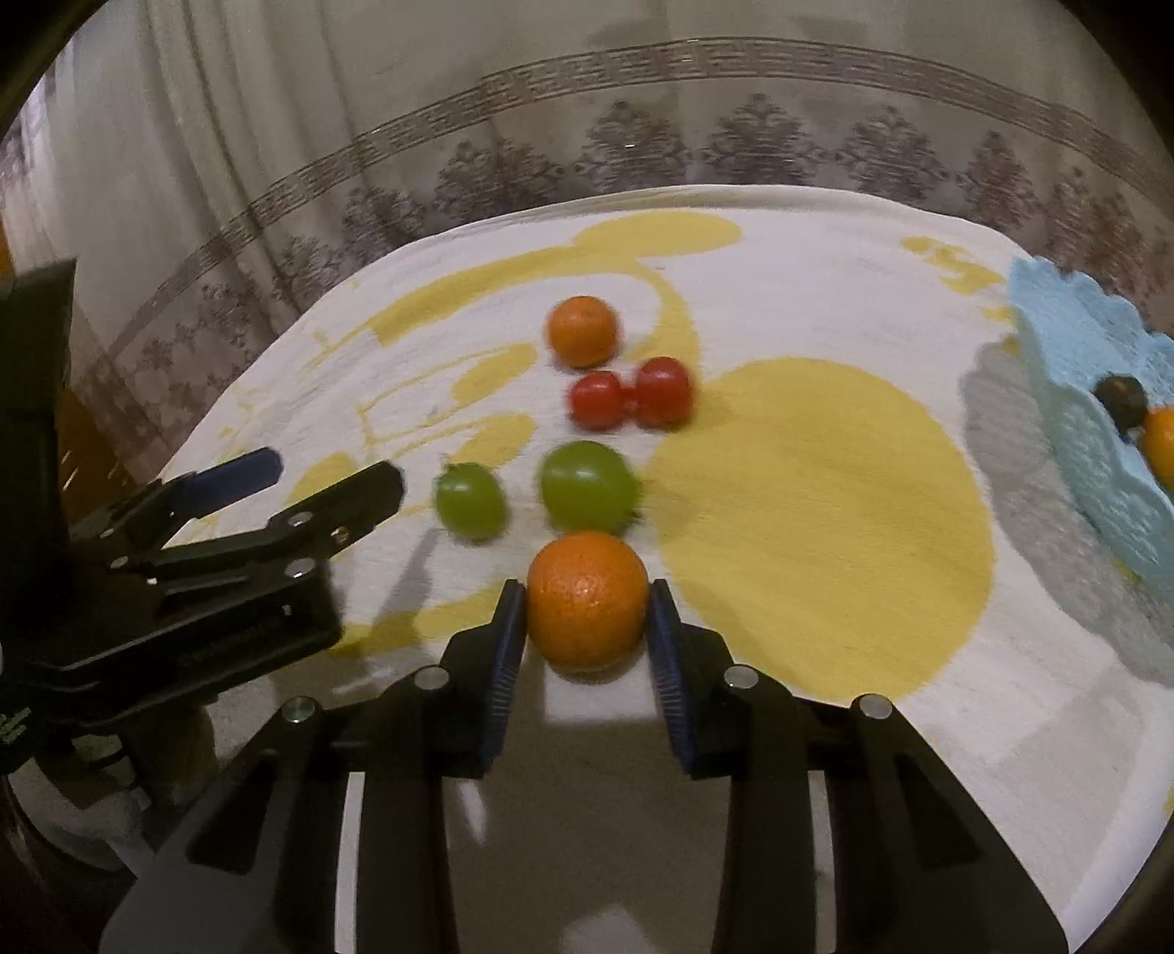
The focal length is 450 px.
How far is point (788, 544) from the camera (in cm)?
14.2
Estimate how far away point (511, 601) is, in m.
0.108
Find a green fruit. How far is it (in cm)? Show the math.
Pixel: (588, 488)
Edges: (540, 483), (640, 489)
Apparent size = sqrt((640 - 540)^2 + (489 - 483)^2) = 100 px
Actual size ≈ 3.4 cm
Distance = focal length * actual size / apparent size = 450 * 3.4 / 100 = 15.3 cm
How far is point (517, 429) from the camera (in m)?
0.216
